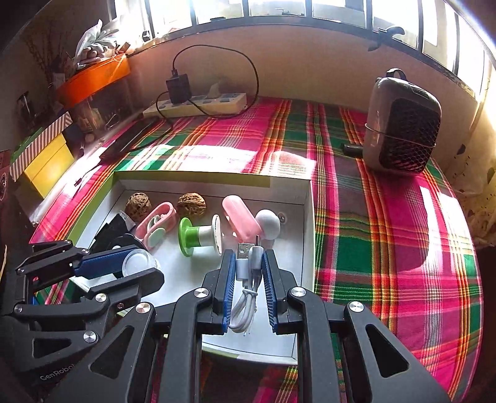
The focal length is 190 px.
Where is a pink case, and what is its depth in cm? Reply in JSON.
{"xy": [241, 220], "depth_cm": 15.5}
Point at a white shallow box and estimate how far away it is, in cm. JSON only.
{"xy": [288, 196], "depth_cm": 18.3}
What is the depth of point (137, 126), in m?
0.361
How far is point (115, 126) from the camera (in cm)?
43.4
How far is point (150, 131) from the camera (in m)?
0.353
